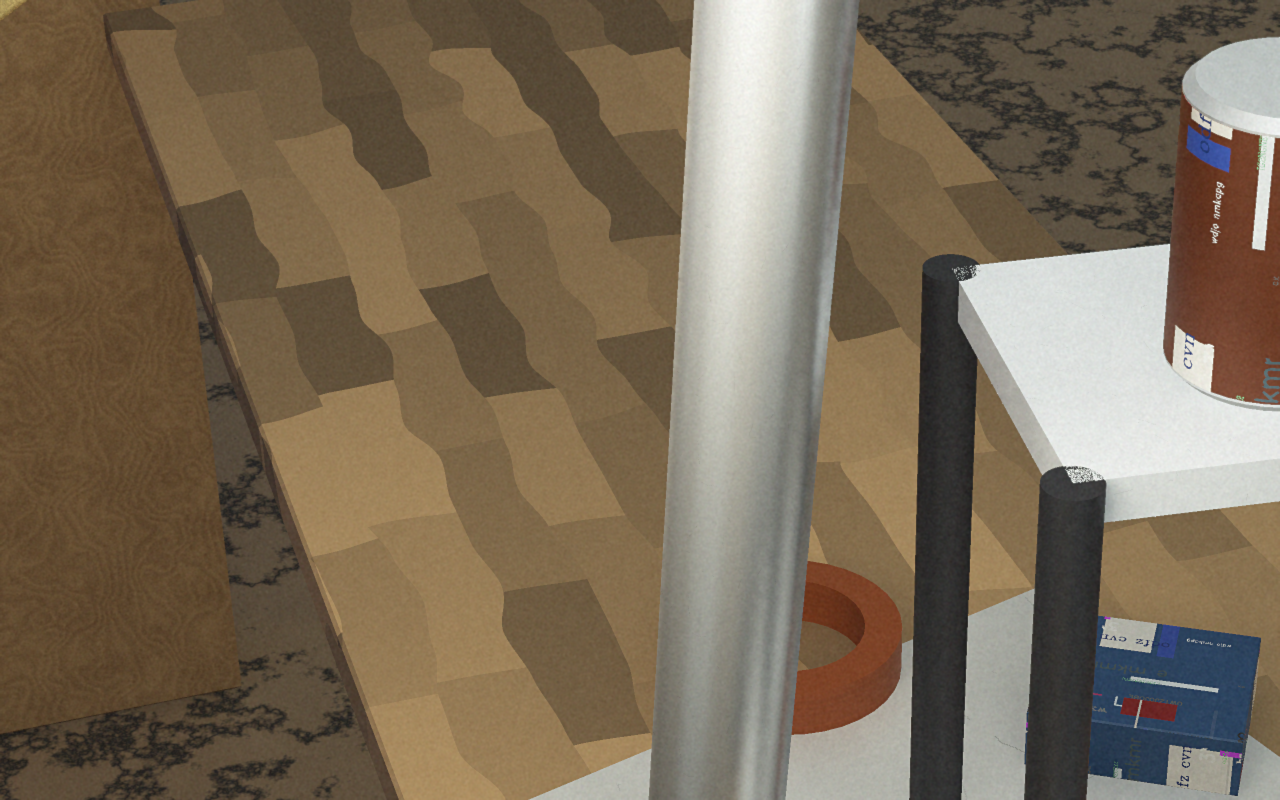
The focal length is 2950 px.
In camera coordinates, the spot at 110,465 has a depth of 2.42 meters.
Relative to the camera, the spot at 838,78 sits at a depth of 0.84 meters.
A string stretched from the box at 1171,704 to the spot at 110,465 would measure 1.27 meters.
The camera depth at the box at 1171,704 is 1.34 meters.
Of the spot at 1152,778 and the spot at 186,641, the camera is closer to the spot at 1152,778.
Weighing the spot at 827,293 against the spot at 840,600 for camera distance, the nearer is the spot at 827,293.
The spot at 1215,386 has a depth from the camera of 1.01 meters.
